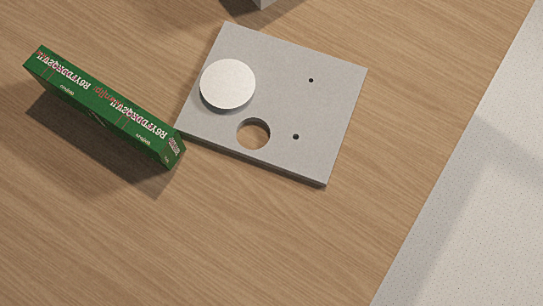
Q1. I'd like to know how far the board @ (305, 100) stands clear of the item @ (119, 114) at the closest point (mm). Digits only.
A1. 8

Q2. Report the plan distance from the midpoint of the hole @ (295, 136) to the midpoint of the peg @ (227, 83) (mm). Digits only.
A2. 78

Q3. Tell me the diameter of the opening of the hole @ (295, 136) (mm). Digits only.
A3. 6

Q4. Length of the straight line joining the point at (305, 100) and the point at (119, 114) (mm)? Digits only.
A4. 161

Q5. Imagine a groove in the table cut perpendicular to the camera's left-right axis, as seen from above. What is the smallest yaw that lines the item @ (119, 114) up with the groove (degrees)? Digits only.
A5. 58

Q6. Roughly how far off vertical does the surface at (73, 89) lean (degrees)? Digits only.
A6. 90

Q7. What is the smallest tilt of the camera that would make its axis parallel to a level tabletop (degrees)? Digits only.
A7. 71

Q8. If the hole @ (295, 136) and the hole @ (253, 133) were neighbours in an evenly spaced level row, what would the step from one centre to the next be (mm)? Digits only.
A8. 38

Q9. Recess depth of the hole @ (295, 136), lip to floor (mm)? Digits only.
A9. 6

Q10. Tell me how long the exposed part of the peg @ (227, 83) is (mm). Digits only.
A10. 7

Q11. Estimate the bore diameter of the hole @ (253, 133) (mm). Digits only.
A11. 31

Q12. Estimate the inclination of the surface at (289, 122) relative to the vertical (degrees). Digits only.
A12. 90

